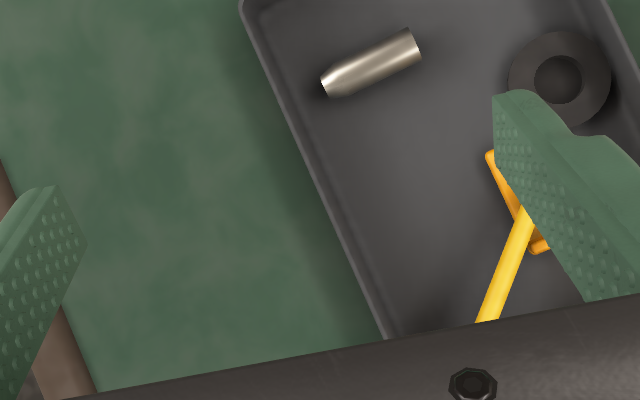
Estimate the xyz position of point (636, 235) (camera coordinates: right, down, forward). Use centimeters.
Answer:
(4.9, 0.5, 9.0)

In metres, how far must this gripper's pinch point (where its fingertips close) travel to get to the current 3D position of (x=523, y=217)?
0.188

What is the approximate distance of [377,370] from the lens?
63 millimetres

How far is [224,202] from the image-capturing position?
0.362 m

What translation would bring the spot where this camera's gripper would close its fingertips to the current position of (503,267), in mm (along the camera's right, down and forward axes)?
(104, 41, 146)

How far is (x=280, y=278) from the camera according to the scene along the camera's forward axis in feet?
1.169

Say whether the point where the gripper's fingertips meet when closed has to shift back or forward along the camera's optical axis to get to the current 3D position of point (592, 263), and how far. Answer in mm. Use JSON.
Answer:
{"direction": "back", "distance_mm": 52}

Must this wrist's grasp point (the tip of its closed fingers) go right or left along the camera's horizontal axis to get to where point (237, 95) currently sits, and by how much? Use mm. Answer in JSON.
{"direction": "left", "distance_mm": 40}

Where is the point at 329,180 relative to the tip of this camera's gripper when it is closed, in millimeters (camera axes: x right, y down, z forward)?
(16, -4, 190)

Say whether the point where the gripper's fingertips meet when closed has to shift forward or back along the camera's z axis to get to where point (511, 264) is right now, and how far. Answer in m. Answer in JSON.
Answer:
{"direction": "forward", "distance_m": 0.145}

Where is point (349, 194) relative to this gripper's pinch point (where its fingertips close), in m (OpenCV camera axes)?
(0.028, 0.004, 0.191)

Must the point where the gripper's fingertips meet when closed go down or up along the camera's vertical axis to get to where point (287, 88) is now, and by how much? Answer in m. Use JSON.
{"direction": "up", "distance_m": 0.059}

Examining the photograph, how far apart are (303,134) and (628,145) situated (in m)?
0.176

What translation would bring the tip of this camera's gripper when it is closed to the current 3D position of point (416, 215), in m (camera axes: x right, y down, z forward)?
(0.066, 0.016, 0.184)

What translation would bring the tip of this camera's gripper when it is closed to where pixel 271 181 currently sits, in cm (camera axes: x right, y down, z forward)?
(-1.9, -0.4, 20.3)

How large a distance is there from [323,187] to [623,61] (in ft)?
0.538

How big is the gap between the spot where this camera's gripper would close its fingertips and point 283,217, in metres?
0.204

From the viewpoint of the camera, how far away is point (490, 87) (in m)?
0.326

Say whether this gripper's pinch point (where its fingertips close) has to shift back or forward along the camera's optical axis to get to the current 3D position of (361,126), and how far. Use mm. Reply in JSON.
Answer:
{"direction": "forward", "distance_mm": 188}

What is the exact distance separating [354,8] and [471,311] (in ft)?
0.612
